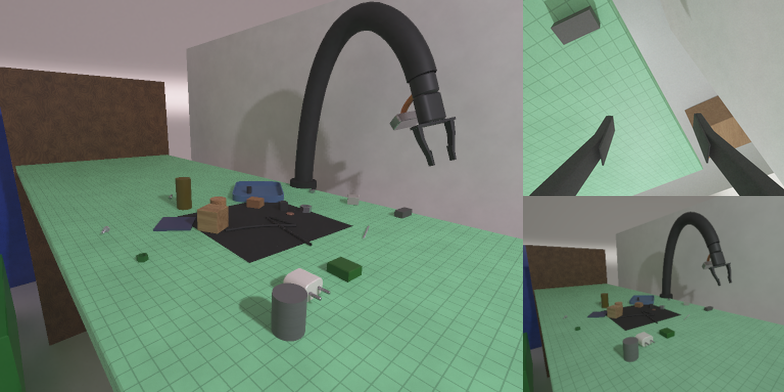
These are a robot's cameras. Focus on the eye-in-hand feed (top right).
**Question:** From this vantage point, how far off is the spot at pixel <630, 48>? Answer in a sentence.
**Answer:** Along the camera's viewing axis, the spot at pixel <630, 48> is 224 millimetres out.

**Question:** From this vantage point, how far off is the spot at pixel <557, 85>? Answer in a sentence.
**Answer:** Along the camera's viewing axis, the spot at pixel <557, 85> is 237 millimetres out.

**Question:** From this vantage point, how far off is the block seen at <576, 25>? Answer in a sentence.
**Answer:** Along the camera's viewing axis, the block seen at <576, 25> is 178 millimetres out.

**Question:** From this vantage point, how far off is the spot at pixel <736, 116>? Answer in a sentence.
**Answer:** Along the camera's viewing axis, the spot at pixel <736, 116> is 564 millimetres out.

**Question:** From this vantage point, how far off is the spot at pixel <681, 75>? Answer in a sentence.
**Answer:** Along the camera's viewing axis, the spot at pixel <681, 75> is 1470 millimetres out.

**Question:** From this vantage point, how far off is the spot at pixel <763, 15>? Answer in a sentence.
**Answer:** Along the camera's viewing axis, the spot at pixel <763, 15> is 225 millimetres out.

